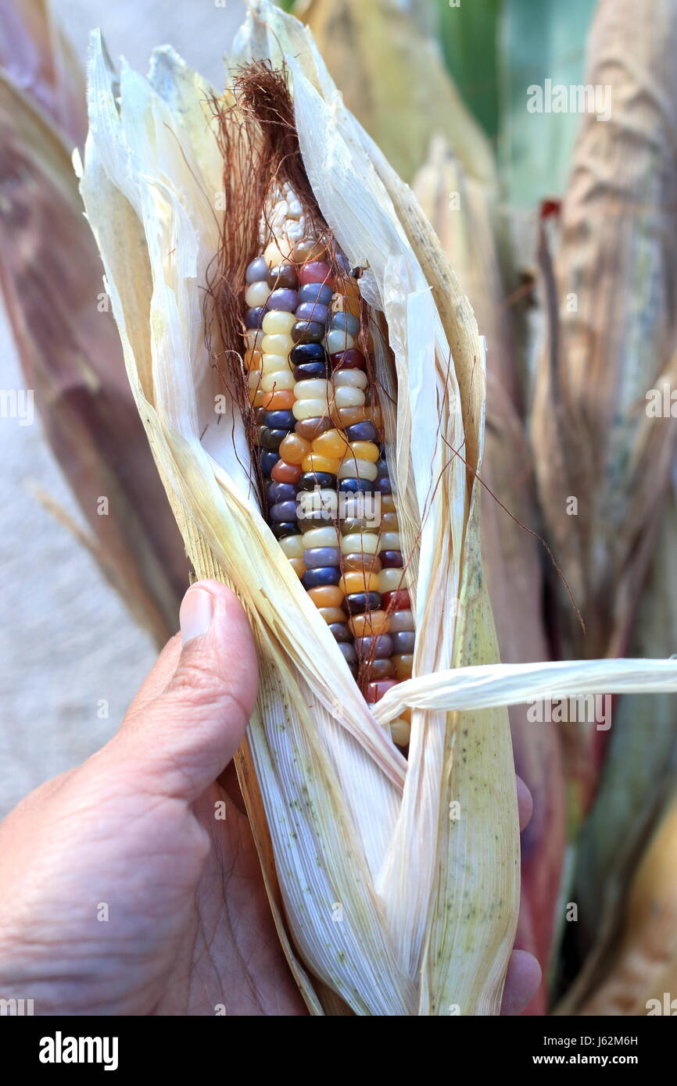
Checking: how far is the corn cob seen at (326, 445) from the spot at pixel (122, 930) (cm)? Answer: 11.9 cm
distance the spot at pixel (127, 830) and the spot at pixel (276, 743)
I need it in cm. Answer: 4.0 cm
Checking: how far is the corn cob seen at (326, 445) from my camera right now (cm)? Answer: 20.1 cm
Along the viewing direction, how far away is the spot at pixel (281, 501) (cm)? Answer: 20.5 cm
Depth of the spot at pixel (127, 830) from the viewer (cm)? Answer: 17.8 cm
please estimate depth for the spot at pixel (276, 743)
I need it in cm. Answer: 20.0 cm
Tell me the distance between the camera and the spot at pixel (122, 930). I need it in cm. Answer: 17.8 cm
